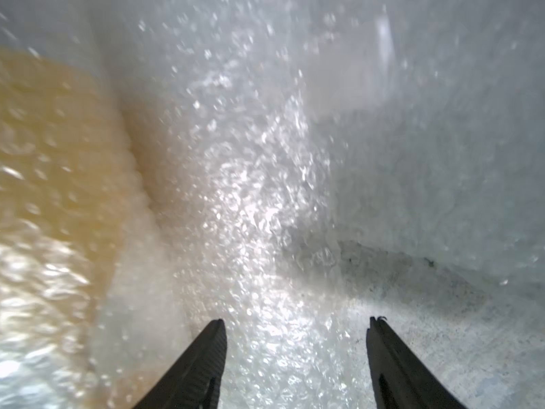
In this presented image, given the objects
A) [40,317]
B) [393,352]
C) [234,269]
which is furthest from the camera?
[234,269]

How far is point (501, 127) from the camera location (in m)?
0.089

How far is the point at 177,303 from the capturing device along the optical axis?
15.2 cm

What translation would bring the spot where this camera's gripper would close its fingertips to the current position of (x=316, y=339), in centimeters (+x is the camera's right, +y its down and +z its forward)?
(1.7, 2.2, 3.4)

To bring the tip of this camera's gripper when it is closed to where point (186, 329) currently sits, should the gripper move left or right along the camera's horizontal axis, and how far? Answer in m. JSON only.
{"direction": "left", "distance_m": 0.063}

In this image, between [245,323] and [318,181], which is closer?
[318,181]

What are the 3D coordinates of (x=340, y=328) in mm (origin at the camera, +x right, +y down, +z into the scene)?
(38, 64, 124)

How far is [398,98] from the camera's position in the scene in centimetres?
9.8

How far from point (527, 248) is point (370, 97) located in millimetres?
93

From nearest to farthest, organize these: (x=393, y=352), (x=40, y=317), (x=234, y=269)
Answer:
(x=393, y=352), (x=40, y=317), (x=234, y=269)

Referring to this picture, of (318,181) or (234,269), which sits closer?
(318,181)

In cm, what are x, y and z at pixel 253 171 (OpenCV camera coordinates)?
(-1.0, -1.6, 12.3)

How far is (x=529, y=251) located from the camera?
3.65 inches

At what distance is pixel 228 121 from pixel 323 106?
1.90 inches

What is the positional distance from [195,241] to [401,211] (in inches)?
4.53

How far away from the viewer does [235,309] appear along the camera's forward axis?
14.2cm

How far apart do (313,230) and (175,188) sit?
82mm

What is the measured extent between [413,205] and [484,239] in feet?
0.111

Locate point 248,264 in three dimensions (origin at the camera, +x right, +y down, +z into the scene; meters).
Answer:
(-0.013, 0.032, 0.134)

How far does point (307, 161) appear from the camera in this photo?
0.114 metres

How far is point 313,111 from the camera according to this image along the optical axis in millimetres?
108

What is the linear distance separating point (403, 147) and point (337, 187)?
0.034 m

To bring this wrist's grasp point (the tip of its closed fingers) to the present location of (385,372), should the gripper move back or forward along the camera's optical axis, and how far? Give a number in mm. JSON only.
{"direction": "back", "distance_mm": 19}

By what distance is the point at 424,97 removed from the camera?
95 millimetres

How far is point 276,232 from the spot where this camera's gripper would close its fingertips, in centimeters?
4.7

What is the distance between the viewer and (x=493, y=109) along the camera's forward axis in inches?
3.48

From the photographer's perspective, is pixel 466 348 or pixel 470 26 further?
pixel 466 348
